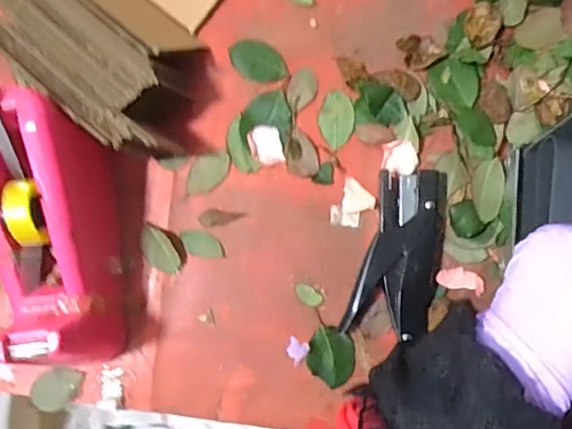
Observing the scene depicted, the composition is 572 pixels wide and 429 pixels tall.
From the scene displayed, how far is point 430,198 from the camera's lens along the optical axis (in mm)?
474

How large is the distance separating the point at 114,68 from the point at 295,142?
0.150 metres

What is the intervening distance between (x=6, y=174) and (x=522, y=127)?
0.394 metres

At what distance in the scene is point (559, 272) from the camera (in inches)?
11.21

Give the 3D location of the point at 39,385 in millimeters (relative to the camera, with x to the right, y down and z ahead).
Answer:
(-205, 147, 498)

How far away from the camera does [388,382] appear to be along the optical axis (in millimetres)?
294

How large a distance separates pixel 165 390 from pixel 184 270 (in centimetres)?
10.3

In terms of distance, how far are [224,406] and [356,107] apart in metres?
0.278

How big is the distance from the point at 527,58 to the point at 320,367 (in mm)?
314

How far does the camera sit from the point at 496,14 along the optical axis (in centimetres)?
49.6

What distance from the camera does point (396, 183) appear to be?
476mm

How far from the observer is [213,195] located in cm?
50.4

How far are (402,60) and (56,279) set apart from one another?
0.328 metres

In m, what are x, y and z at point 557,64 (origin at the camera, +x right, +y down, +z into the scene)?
(0.224, -0.120, 0.472)

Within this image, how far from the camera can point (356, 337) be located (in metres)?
0.482

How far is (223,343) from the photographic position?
1.619 ft

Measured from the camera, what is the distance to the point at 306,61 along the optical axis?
510 millimetres

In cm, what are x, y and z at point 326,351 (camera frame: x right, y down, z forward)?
(3.6, 11.6, 47.8)
